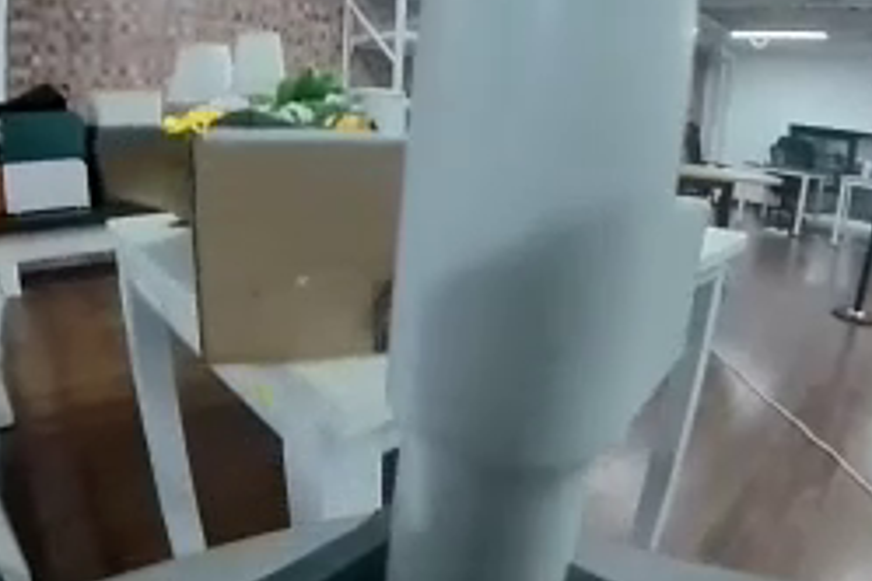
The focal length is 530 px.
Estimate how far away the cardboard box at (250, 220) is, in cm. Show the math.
Actual size ~ 12.7 cm
Opposite edges: (248, 359), (252, 131)
Apparent size = sqrt((252 - 248)**2 + (359 - 131)**2) = 228 px
Depth = focal length * actual size / apparent size = 530 * 12.7 / 228 = 29.5 cm
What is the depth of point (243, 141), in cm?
26.2
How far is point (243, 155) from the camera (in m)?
0.264
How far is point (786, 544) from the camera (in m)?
1.009
